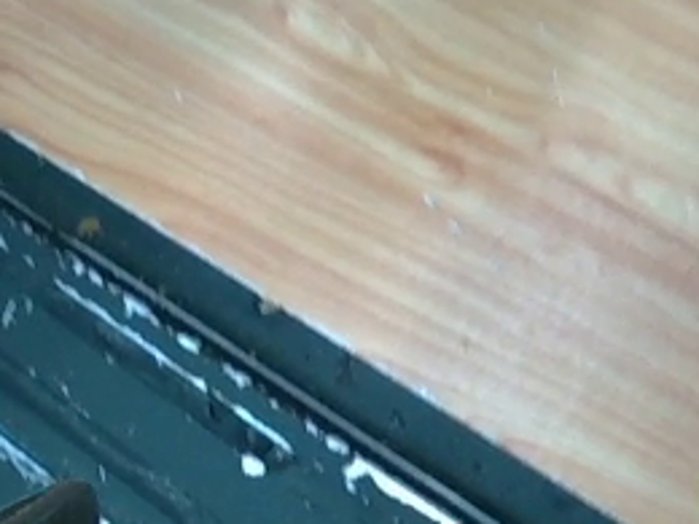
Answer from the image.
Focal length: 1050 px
> Pixel (106, 20) or pixel (348, 162), which one's closer?
Pixel (348, 162) is nearer.
> I'd like the distance from the camera to pixel (372, 111). Round it.
Pixel (372, 111) sits about 0.30 m away.
> Depth check: which is nearer the camera, pixel (297, 468) or pixel (47, 262)?
Pixel (297, 468), it seems.
> Pixel (297, 272) — depth? Round it.
Around 0.30 m.
